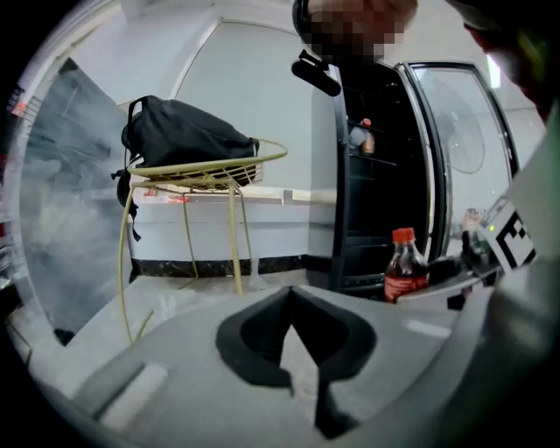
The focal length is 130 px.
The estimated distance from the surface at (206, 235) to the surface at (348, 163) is 679 millimetres.
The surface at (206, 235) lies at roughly 609 millimetres from the camera.
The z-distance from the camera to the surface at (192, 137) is 208 millimetres.
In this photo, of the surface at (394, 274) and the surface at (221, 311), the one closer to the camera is the surface at (221, 311).
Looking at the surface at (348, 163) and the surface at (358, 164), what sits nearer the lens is the surface at (348, 163).
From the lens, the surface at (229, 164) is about 235 millimetres away.
